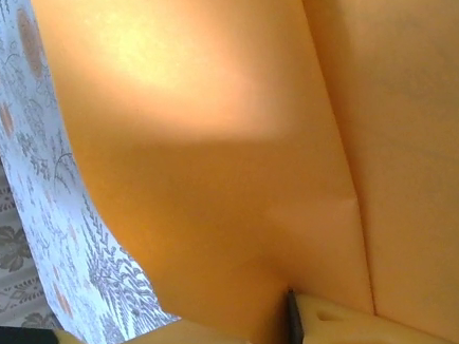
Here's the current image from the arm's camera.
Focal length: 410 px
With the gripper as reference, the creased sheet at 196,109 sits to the left.
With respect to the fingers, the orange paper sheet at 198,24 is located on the left.
